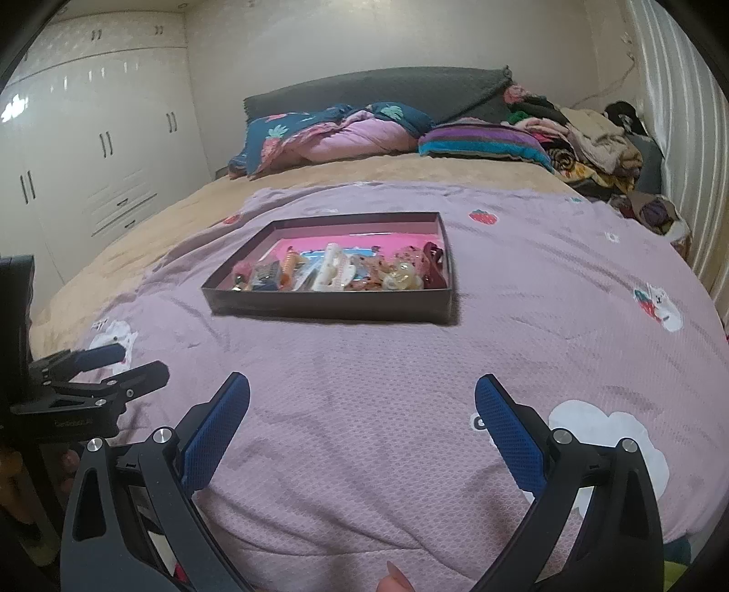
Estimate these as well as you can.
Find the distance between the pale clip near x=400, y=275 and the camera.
26.7 centimetres
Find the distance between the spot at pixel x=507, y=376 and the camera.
20.5 centimetres
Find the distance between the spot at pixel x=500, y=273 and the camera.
32.6 centimetres
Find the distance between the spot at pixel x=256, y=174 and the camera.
130.9 centimetres
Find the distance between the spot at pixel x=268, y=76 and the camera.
179.8 centimetres
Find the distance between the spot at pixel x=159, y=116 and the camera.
165.0 centimetres
